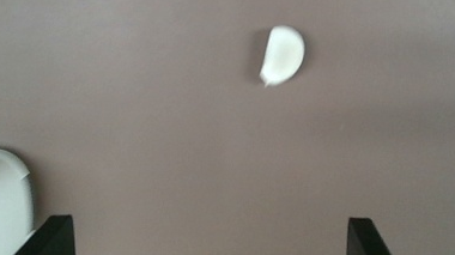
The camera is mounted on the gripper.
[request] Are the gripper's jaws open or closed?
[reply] Open.
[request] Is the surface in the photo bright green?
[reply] No, it's brownish grey.
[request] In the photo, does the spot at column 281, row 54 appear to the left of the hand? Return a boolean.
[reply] false
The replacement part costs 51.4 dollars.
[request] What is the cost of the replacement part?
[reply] The replacement part costs 51.4 dollars.
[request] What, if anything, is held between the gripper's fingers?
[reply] Nothing.
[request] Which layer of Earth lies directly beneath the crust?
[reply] The mantle.
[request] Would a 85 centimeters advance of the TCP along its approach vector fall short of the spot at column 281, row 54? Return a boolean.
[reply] false
